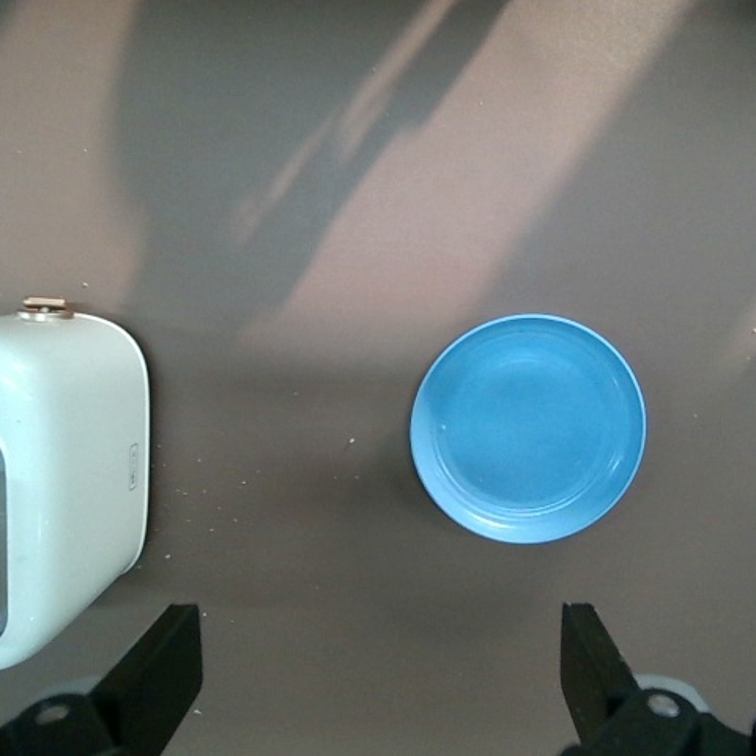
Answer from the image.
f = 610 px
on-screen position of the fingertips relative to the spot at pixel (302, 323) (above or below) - Below.
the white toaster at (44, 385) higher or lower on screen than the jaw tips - Higher.
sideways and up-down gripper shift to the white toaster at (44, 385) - Left by 22.4 centimetres, up by 4.3 centimetres.
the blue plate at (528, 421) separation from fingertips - 38.3 centimetres.
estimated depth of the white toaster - 37.6 centimetres.
